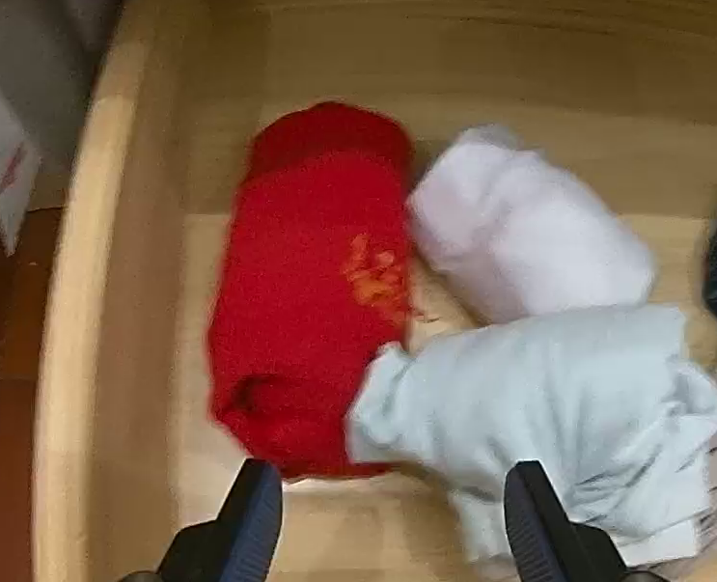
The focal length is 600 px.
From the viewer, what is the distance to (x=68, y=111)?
0.585 feet

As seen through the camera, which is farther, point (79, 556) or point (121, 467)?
point (121, 467)

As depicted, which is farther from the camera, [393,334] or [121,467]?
[393,334]

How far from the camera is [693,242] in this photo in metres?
0.232

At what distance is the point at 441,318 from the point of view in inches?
8.45

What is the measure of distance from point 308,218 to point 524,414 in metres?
0.087

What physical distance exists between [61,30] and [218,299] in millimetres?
101

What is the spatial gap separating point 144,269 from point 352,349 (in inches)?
2.79

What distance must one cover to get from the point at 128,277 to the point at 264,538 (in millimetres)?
95

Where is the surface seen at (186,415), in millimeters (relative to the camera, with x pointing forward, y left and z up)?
(198, 61, -43)

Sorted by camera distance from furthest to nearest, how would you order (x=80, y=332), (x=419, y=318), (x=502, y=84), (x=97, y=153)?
(x=502, y=84) > (x=419, y=318) > (x=97, y=153) > (x=80, y=332)

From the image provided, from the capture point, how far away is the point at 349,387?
15.9cm

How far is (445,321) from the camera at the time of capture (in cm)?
21.4

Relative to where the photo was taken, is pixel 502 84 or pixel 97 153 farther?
pixel 502 84

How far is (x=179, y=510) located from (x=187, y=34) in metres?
0.183

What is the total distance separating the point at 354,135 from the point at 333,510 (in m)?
0.129

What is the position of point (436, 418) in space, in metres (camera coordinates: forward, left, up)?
(0.151, -0.020, -0.033)

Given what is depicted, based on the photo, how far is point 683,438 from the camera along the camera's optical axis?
0.144 meters

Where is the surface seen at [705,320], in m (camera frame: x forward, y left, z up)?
(0.218, -0.146, -0.012)

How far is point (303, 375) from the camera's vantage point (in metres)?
0.156

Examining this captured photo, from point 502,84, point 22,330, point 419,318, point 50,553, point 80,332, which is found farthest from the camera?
point 22,330

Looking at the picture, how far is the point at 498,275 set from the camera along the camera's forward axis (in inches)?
7.46

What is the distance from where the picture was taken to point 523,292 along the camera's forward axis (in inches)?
7.28
